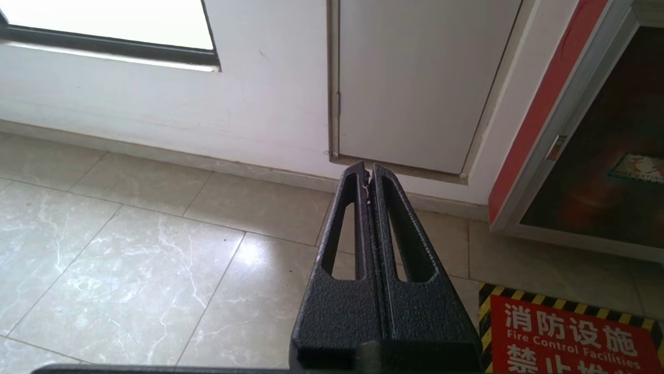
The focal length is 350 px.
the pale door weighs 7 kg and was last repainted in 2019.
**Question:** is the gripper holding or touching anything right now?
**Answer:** no, it's empty and not touching anything.

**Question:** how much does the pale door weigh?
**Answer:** 7 kg

**Question:** Checking: how far is the point at x=358, y=100 from my camera right now? In feet, please. Format: JSON
**Answer:** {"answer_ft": 4.1}

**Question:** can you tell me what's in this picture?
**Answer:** a black gripper over a shiny tiled floor, with a white wall, a closed pale door, part of a window, a glass-fronted cabinet and a red fire control facilities sign on the floor.

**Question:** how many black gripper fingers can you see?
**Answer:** two

**Question:** Say the depth of the red floor sign located at x=568, y=338. In feet, please. Format: JSON
**Answer:** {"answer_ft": 3.7}

